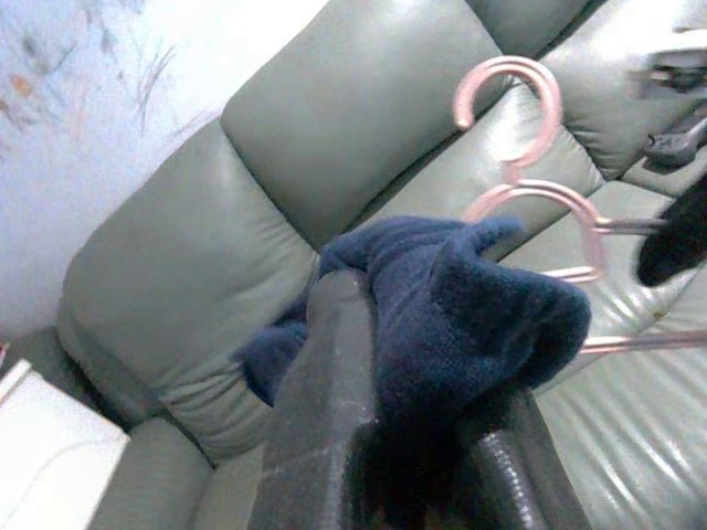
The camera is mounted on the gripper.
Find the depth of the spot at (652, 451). 454 millimetres
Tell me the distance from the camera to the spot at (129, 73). 1000 millimetres
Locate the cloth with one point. (464, 294)
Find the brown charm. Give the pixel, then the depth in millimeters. no brown charm in this image
